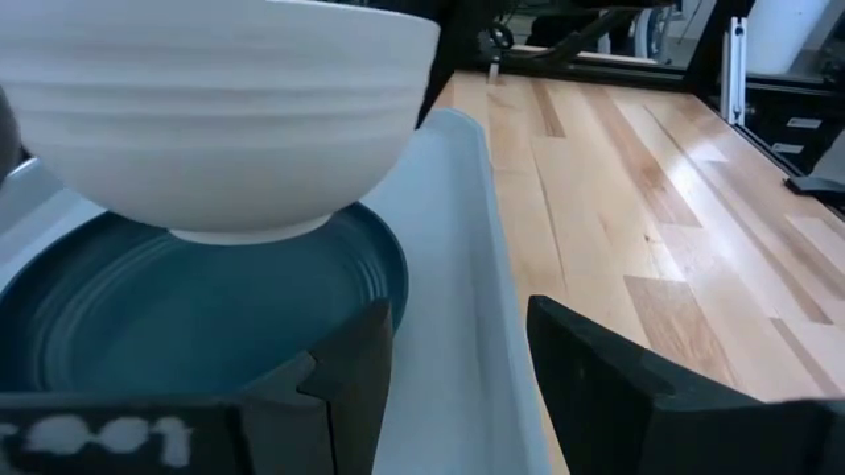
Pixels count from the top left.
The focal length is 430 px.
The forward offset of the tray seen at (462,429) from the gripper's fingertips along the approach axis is 6 cm.
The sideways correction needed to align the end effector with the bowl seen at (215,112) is 6 cm left.
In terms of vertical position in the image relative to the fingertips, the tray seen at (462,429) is further down.
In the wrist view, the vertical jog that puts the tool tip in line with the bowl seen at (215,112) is 5 cm up.
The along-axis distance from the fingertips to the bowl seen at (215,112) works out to 1 cm.
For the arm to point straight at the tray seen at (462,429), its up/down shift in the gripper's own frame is 10 cm down.
